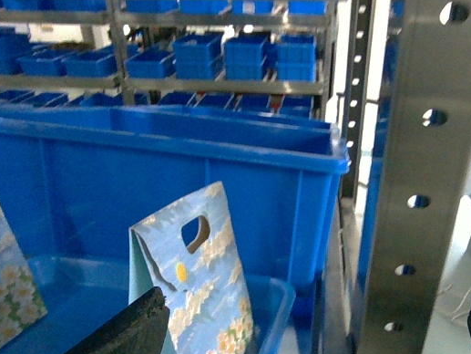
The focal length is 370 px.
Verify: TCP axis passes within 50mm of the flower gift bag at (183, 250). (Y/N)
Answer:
N
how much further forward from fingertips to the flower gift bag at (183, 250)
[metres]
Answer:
The flower gift bag at (183, 250) is 0.095m ahead.
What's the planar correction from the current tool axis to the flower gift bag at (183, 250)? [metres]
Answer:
Go 0.069m to the left and 0.051m down.
